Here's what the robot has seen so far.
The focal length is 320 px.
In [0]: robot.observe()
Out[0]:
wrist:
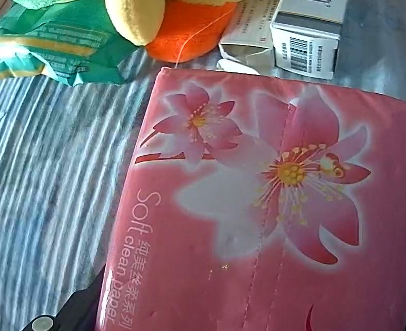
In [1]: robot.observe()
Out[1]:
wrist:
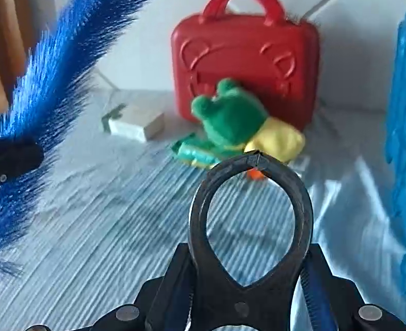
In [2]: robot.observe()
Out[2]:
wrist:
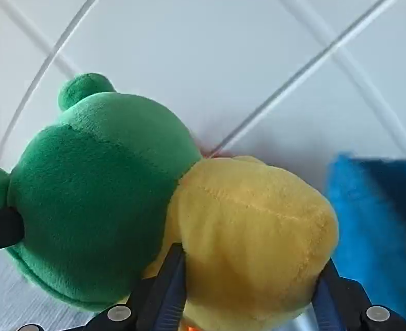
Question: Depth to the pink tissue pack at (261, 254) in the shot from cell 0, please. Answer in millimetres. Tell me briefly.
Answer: It's about 76 mm away.

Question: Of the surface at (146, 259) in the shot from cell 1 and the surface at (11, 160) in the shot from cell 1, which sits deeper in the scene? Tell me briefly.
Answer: It's the surface at (146, 259) in the shot from cell 1.

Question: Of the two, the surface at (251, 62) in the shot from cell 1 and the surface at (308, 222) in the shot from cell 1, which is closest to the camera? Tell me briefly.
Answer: The nearer one is the surface at (308, 222) in the shot from cell 1.

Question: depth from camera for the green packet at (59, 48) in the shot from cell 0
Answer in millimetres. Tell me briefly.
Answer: The camera is 155 mm from the green packet at (59, 48) in the shot from cell 0.

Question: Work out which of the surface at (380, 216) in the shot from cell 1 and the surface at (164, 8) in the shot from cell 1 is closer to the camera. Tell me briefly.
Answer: The surface at (380, 216) in the shot from cell 1.

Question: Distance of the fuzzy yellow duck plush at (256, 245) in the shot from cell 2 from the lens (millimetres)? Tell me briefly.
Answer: Estimated at 92 mm.

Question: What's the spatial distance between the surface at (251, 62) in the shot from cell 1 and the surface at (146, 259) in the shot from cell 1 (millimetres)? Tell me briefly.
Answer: Approximately 380 mm.

